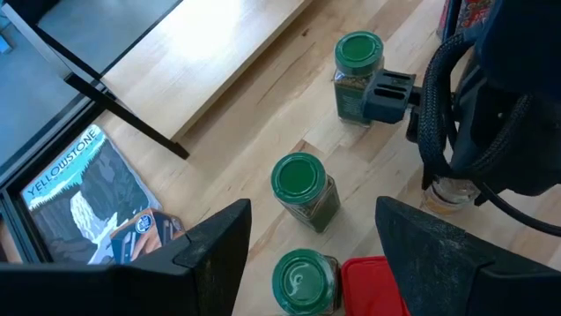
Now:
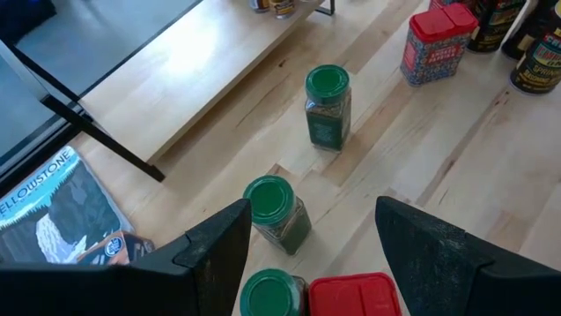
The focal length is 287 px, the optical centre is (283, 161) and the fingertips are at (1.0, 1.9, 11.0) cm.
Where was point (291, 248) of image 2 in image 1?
[320, 226]
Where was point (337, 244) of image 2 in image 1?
[367, 222]
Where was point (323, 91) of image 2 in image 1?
[353, 60]
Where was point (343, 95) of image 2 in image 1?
[376, 65]
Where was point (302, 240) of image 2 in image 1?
[331, 218]
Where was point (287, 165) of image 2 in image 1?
[313, 141]
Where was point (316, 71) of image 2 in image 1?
[346, 38]
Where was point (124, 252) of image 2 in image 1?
[154, 229]
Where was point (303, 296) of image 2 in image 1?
[336, 276]
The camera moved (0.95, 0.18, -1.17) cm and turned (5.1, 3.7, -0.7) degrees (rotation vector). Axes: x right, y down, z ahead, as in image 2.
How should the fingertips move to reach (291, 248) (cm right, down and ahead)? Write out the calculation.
In image 1: (320, 226)
Lens distortion: small
Corrected for the turn = (320, 226) rotated by (-5.1, -3.7, 0.7) degrees = (301, 253)
Parallax in x = 301 - 291 = 10 px
Pixels from centre = 301 - 283 = 18 px
Depth = (focal length × move right - pixels from centre × move ahead) / parallax = (287 × 0.95 - 18 × (-1.17)) / 10 = (272.65 - (-21.06)) / 10 = 293.71 / 10 = 29.4 cm
Right of the camera = (x - centre x) × depth / focal length = (291 - 283) × 29.4 / 287 = 0.8 cm
Down from the camera = (y - centre y) × depth / focal length = (248 - 161) × 29.4 / 287 = 8.9 cm
From the fingertips = (right, down, depth) - fingertips = (0.8, 8.9, 29.4) - (1.0, 1.9, 11.0) = (-0.2, 7.0, 18.4) cm
If I closed now, would that point be between the fingertips? no
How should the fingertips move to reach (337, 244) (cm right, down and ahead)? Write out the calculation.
In image 1: (367, 222)
Lens distortion: small
Corrected for the turn = (367, 222) rotated by (-5.1, -3.7, 0.7) degrees = (348, 249)
Parallax in x = 348 - 337 = 11 px
Pixels from centre = 348 - 283 = 65 px
Depth = (focal length × move right - pixels from centre × move ahead) / parallax = (287 × 0.95 - 65 × (-1.17)) / 11 = (272.65 - (-76.05)) / 11 = 348.7 / 11 = 31.7 cm
Right of the camera = (x - centre x) × depth / focal length = (337 - 283) × 31.7 / 287 = 6.0 cm
Down from the camera = (y - centre y) × depth / focal length = (244 - 161) × 31.7 / 287 = 9.2 cm
From the fingertips = (right, down, depth) - fingertips = (6.0, 9.2, 31.7) - (1.0, 1.9, 11.0) = (5.0, 7.3, 20.7) cm
If I closed now, would that point be between the fingertips? no
